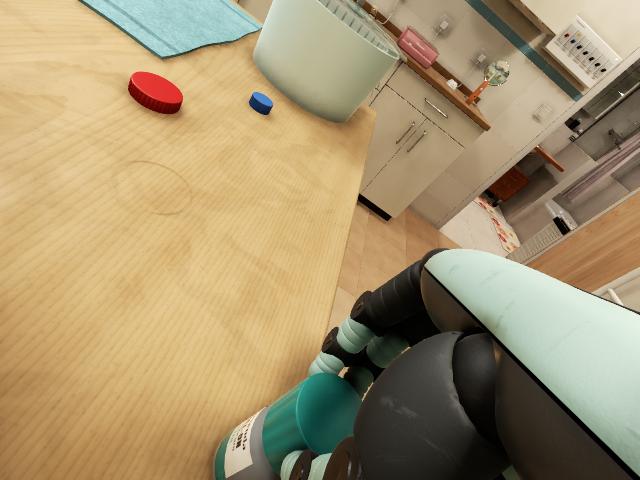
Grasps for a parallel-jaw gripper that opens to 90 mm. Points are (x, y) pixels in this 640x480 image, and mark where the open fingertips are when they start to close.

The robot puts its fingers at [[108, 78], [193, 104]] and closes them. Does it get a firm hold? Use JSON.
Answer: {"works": true}

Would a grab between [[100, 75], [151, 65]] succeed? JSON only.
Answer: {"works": false, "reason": "misses"}

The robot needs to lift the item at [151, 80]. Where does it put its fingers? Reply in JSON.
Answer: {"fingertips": [[117, 79], [189, 111]]}

